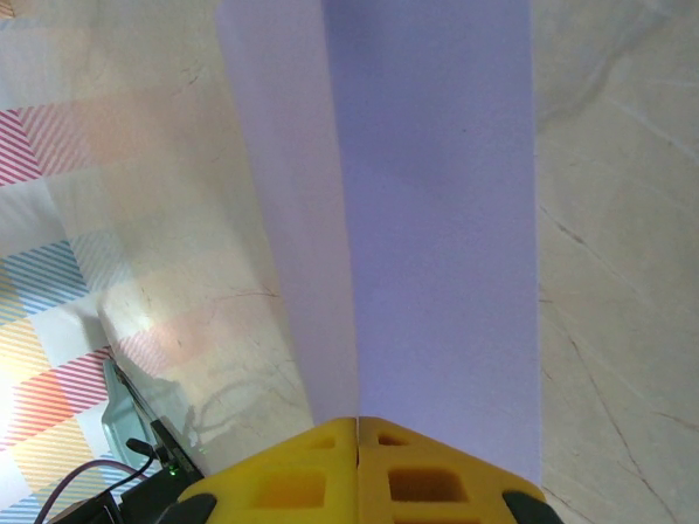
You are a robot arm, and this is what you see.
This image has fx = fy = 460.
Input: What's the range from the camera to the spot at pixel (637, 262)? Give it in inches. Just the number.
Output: 3
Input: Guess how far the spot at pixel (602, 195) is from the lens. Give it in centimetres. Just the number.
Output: 7
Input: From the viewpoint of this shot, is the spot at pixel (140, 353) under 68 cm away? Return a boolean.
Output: True
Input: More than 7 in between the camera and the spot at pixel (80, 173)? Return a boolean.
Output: True
